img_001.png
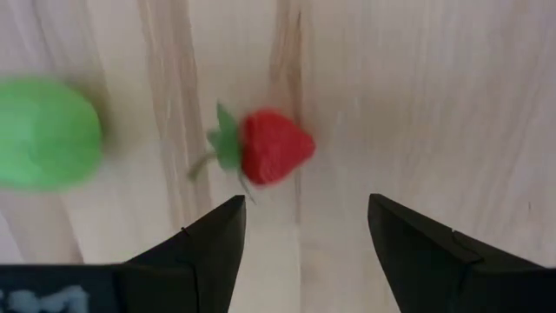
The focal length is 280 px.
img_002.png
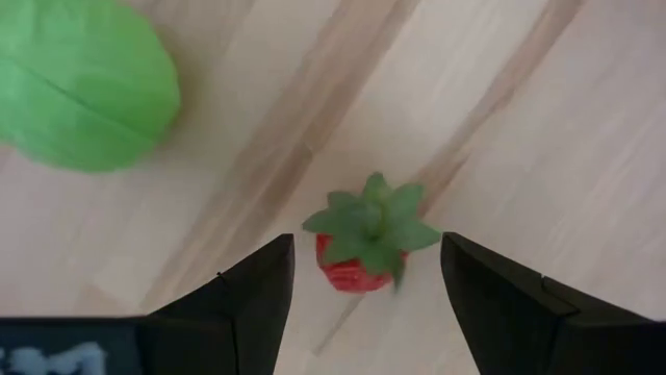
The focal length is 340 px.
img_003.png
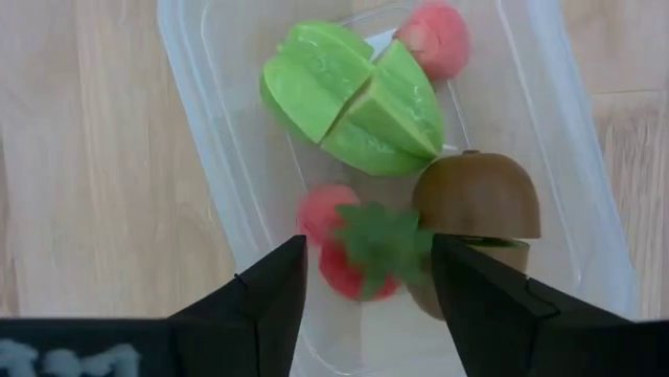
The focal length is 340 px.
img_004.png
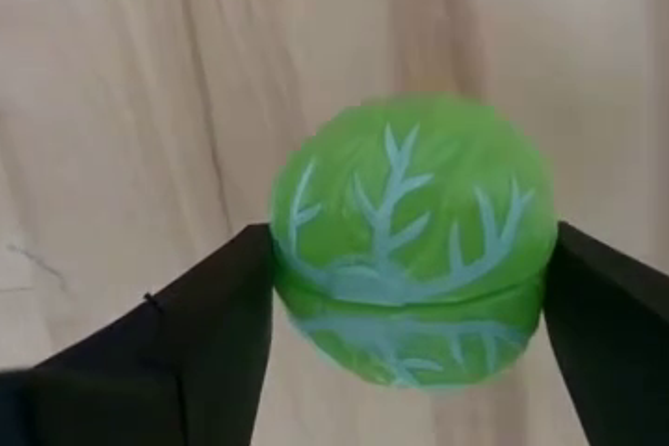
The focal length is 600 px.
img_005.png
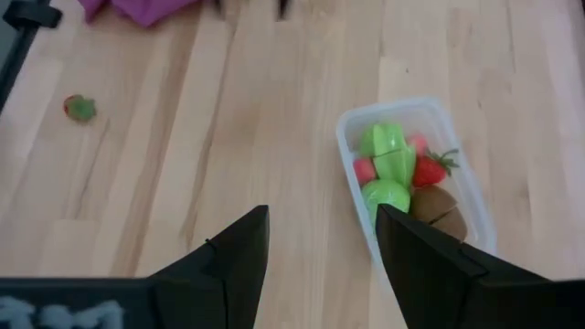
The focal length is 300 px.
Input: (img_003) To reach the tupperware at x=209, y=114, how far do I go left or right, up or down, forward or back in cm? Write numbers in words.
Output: left by seven centimetres, up by three centimetres and forward by seven centimetres
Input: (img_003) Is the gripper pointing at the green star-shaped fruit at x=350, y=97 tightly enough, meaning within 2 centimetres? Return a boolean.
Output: false
